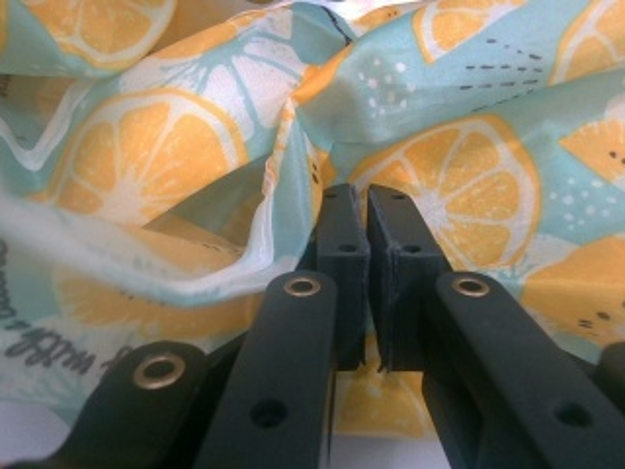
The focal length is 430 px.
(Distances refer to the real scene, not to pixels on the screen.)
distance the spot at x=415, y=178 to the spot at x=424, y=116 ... 1.7 centimeters
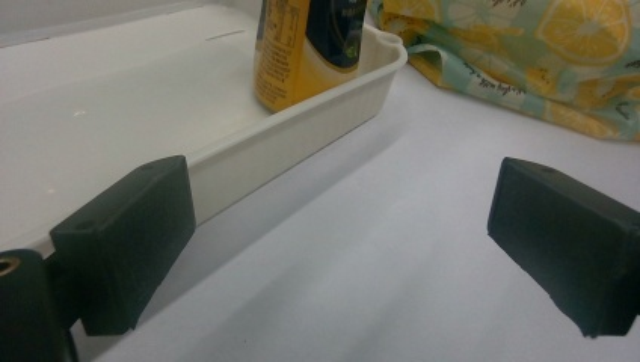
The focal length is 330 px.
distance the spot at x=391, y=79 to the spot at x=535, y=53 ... 11.2 centimeters
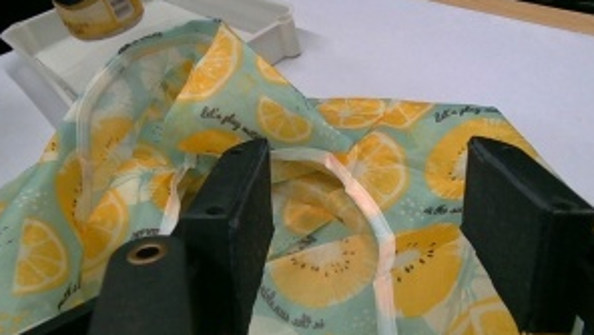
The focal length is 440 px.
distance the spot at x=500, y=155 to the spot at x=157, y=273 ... 6.8 centimeters
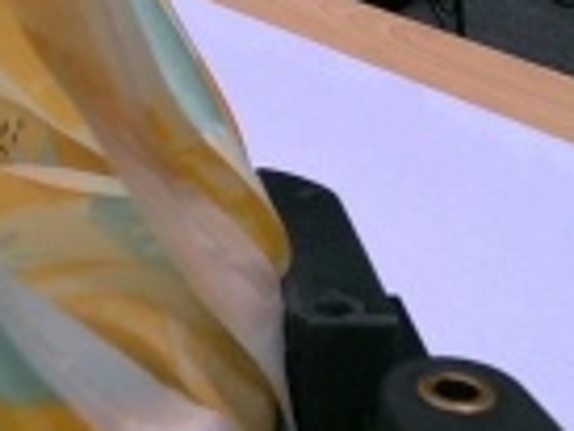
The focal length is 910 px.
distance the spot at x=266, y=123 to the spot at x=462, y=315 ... 13.4 centimeters
